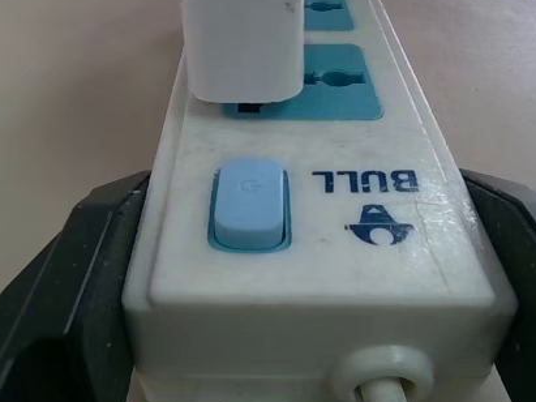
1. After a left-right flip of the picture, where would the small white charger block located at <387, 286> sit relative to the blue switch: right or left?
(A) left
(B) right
(A) left
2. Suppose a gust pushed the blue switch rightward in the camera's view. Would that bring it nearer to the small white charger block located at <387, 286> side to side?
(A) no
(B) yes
(B) yes
